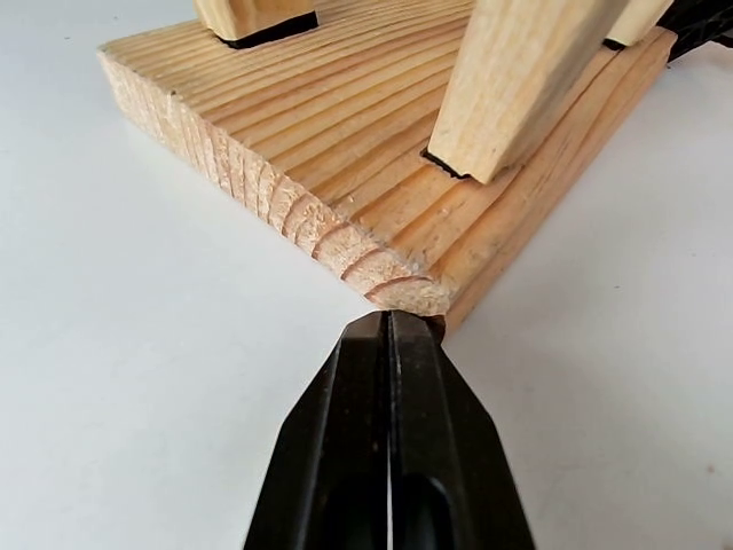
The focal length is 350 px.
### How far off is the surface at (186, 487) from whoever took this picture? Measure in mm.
81mm

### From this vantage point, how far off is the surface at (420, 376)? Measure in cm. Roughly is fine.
7cm

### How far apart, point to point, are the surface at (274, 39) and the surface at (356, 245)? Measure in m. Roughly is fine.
0.11m

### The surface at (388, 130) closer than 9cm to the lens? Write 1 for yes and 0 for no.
0

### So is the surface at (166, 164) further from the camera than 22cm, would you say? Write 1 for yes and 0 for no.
0

